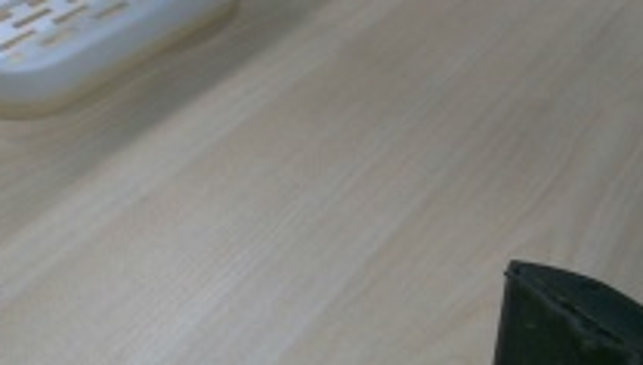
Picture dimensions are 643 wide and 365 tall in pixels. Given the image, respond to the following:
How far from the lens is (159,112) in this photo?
28.3 centimetres

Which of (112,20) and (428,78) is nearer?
(112,20)

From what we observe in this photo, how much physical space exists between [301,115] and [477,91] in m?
0.093

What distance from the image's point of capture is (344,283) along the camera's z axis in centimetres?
24.2

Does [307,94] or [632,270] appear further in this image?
[307,94]

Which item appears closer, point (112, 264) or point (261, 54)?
point (112, 264)

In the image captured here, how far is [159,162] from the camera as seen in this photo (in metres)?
0.262

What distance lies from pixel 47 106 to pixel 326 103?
123 millimetres

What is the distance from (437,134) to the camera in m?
0.317

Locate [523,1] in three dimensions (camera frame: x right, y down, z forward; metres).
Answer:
(0.110, -0.100, 0.418)

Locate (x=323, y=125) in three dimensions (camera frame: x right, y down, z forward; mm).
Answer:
(-1, -25, 302)

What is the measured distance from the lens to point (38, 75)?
0.250 meters

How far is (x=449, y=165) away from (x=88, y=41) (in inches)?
6.32

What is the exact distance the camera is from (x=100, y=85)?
0.281 meters

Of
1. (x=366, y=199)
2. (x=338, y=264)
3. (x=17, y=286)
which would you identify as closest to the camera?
(x=17, y=286)

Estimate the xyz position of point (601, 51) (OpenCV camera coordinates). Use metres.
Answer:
(0.144, -0.068, 0.398)

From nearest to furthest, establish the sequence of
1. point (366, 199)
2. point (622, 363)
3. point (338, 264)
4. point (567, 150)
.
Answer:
point (622, 363)
point (338, 264)
point (366, 199)
point (567, 150)

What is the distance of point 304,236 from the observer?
0.831 ft

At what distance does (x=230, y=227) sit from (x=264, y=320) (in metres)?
0.042

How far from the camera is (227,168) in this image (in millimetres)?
269

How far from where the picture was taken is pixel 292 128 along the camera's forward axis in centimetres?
29.6

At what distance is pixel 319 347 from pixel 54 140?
0.133m
